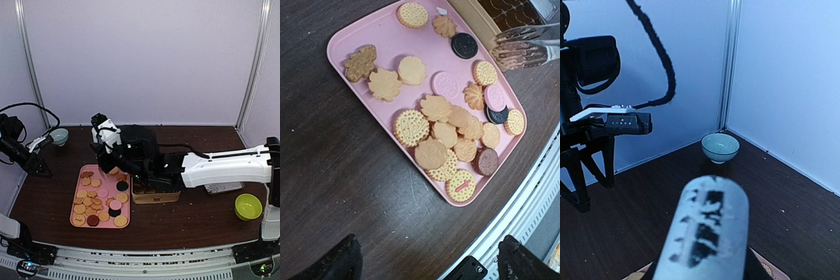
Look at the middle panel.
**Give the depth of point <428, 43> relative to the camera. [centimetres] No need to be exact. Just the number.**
27

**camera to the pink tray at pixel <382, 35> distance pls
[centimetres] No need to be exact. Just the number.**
25

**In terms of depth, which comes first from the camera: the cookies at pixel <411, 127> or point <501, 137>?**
cookies at pixel <411, 127>

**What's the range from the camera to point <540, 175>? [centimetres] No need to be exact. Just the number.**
36

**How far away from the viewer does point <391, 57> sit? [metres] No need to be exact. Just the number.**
0.25

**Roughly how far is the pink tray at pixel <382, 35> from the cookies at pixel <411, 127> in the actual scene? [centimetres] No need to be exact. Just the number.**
14

